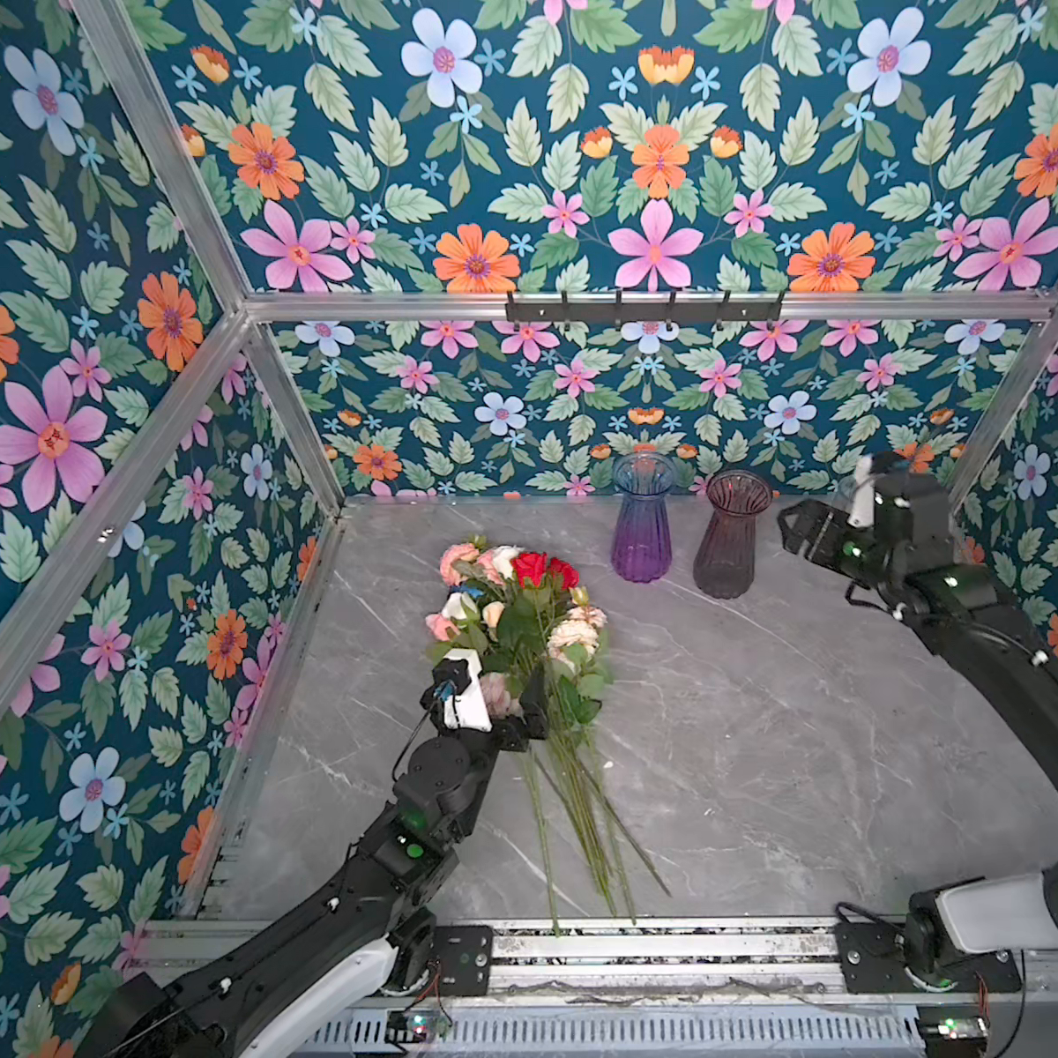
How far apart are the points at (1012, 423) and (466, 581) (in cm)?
94.4
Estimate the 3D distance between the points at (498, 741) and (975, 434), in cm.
96.8
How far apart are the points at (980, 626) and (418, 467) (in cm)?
96.6
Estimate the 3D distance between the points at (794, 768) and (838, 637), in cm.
23.7
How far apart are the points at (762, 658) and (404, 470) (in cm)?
73.0
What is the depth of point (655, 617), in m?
1.068
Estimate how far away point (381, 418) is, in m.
1.115
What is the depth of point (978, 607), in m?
0.552
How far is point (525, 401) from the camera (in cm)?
109.7
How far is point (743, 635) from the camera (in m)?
1.047
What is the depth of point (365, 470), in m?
1.211
